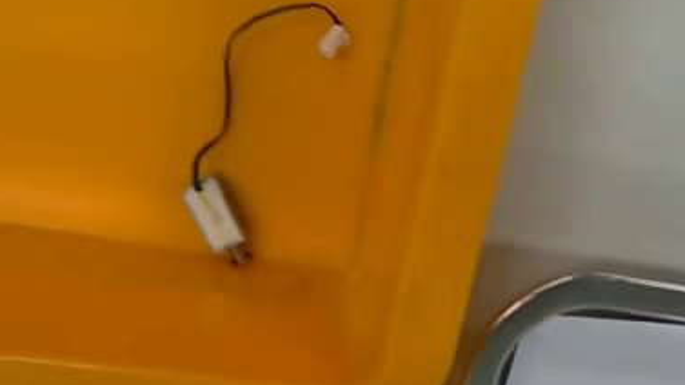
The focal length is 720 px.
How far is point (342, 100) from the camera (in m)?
0.212
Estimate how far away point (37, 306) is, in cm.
18.3
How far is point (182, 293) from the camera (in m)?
0.205
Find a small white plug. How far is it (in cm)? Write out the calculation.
Pixel: (213, 213)
Opposite edges: (202, 232), (234, 215)
Span in the image = sqrt((234 - 202)**2 + (232 - 215)**2) = 36 px
Physical span ~ 1.1 cm
Distance = focal length * physical span / span in the image = 720 * 1.1 / 36 = 22.0 cm
